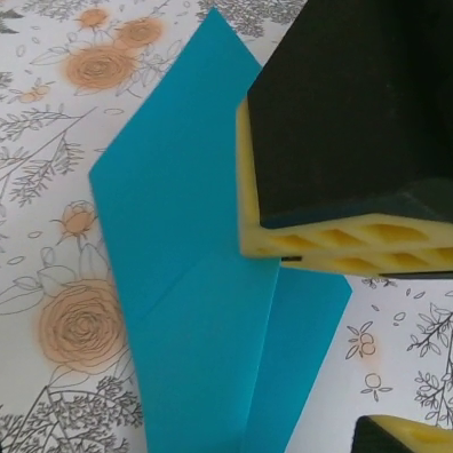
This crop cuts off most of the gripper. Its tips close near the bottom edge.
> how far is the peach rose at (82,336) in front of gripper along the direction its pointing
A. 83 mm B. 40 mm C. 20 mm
A
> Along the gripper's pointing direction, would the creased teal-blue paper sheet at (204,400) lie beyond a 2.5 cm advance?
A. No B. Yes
B
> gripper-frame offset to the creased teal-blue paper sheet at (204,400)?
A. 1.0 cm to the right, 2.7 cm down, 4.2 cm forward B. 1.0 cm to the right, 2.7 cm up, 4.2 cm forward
A
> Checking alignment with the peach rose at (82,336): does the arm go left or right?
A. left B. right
A
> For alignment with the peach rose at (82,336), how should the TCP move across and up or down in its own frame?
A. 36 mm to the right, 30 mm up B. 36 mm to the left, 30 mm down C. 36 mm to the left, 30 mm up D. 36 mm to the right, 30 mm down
B
